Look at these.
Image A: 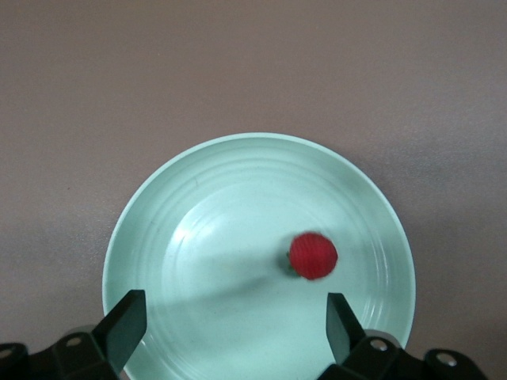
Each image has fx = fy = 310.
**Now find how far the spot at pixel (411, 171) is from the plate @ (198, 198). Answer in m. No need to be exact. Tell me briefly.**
Roughly 0.15 m.

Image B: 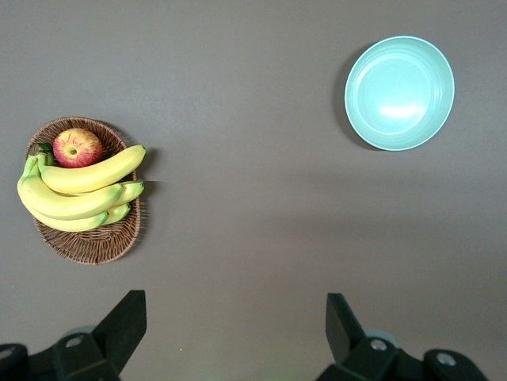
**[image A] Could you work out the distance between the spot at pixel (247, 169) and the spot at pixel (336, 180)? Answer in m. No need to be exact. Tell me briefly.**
0.06 m

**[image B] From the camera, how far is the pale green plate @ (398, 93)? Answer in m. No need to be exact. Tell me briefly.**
0.57 m or so.

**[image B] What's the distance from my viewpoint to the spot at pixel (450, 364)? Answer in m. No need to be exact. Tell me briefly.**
Its depth is about 0.09 m.

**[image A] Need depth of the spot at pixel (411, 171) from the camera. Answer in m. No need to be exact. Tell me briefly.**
0.22 m, roughly.

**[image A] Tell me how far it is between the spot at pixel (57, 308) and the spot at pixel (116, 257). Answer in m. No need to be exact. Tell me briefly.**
Roughly 0.07 m.

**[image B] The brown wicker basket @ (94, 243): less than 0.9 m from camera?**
Yes

